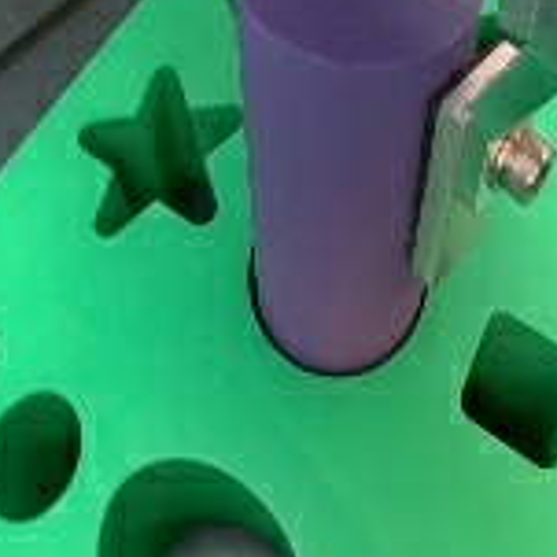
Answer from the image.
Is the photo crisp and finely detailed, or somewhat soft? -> The photo is somewhat soft, with little fine detail.
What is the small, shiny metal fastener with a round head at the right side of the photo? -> Bolt
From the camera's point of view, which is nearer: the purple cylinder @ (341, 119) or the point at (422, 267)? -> the purple cylinder @ (341, 119)
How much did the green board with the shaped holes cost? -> Can't tell from the photo
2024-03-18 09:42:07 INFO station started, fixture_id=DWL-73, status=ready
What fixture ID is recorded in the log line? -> DWL-73
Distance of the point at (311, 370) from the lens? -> 16.0 cm
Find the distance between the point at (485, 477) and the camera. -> 14.1 cm
